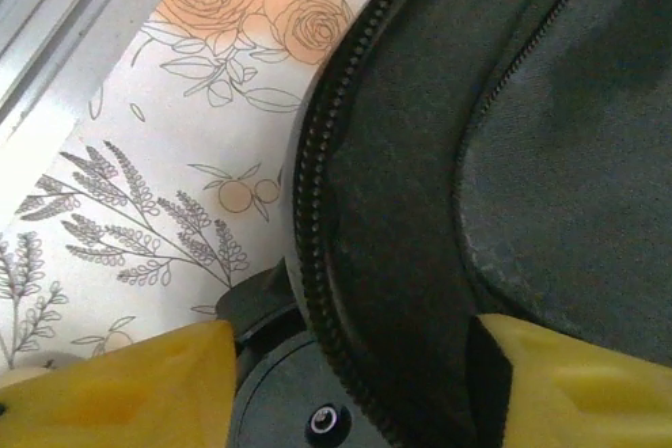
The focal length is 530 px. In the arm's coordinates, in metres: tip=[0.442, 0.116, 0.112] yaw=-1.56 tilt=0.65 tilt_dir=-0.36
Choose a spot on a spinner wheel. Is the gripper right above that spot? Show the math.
Spinner wheel: pixel (314, 421)
Where the gripper would land: (307, 308)
Gap right in the picture ≈ 0.003 m
Gap up in the picture ≈ -0.029 m
Picture right, in the arm's axes = (cos(yaw), sin(yaw)) = (cos(-1.56), sin(-1.56)) = (0.011, -1.000)
Picture up, in the arm's axes = (-sin(yaw), cos(yaw)) = (1.000, 0.011)
Move = gap right · picture right + gap up · picture up = 0.003 · (0.011, -1.000) + (-0.029) · (1.000, 0.011) = (-0.029, -0.003) m
New position = tip + move = (0.442, 0.116) + (-0.029, -0.003) = (0.413, 0.113) m
Length of the move = √((-0.029)² + (-0.003)²) = 0.029 m
Lined up (within 0.02 m)? 0.029 ≥ 0.02, so no
